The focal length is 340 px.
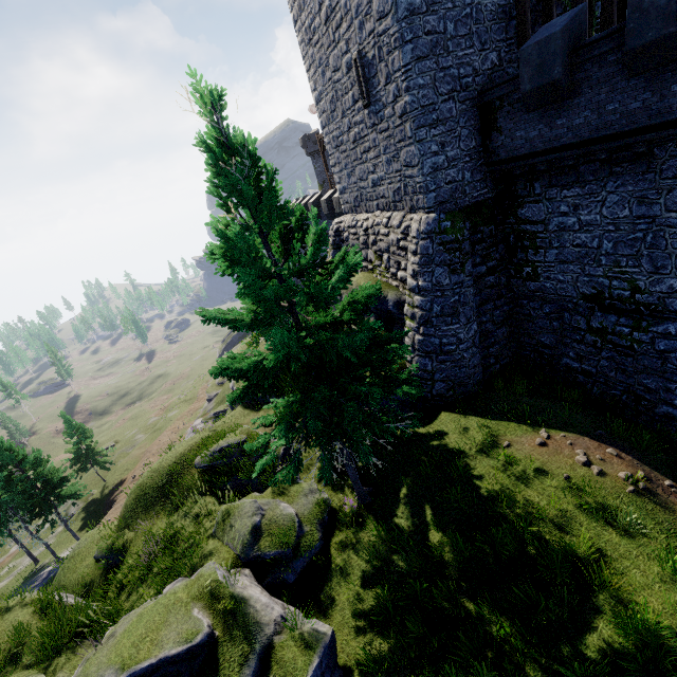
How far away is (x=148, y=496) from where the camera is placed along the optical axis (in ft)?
51.4

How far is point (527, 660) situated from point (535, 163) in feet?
47.9

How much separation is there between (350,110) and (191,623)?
20262mm

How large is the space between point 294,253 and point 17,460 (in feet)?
117

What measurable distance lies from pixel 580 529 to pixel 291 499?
8.89 m

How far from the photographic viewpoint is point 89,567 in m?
14.8

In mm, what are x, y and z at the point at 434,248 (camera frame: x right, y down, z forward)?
(3920, -3703, 13859)

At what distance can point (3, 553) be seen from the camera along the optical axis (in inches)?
1684

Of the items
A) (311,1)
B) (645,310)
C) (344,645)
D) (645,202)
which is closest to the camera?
(344,645)

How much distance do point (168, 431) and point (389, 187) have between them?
150ft

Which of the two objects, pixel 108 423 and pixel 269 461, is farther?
pixel 108 423

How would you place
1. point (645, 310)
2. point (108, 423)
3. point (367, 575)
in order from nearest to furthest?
point (367, 575)
point (645, 310)
point (108, 423)

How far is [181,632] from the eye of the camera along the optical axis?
788 cm

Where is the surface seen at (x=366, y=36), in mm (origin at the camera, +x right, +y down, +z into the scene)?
(1106, -11919, 13359)

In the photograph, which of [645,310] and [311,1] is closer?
[645,310]

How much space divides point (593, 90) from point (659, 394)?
32.8ft

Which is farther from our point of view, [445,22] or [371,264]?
[371,264]

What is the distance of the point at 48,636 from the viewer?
1016 centimetres

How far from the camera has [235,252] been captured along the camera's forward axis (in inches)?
267

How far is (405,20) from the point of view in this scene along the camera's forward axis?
38.0 ft

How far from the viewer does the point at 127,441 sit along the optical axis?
5469 centimetres

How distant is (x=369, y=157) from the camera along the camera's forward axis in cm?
1669

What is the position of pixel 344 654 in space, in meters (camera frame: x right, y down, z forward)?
(0.15, 7.91, 8.48)
